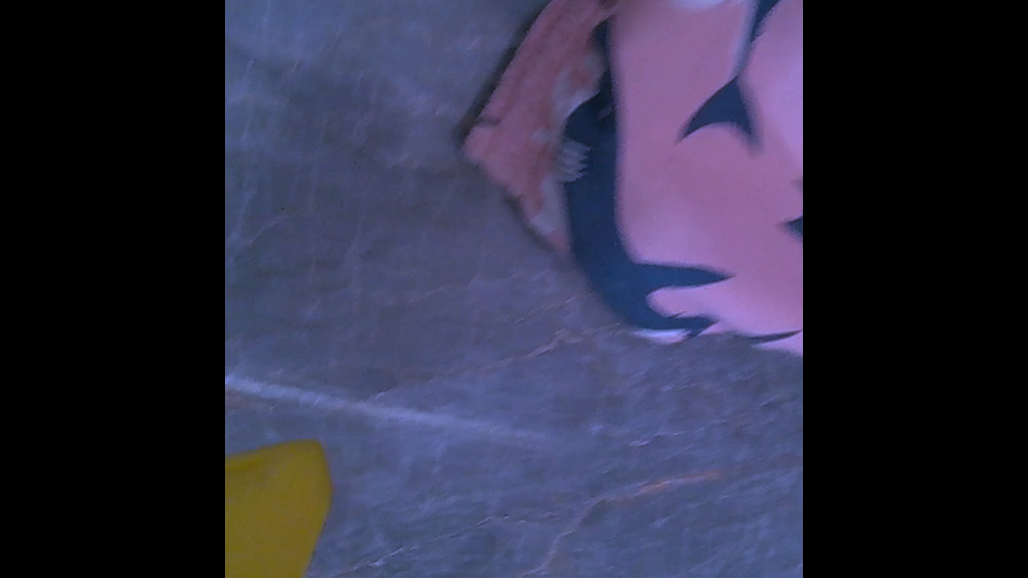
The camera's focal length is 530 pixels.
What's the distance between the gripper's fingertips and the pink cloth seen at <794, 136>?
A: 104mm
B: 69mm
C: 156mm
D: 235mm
C
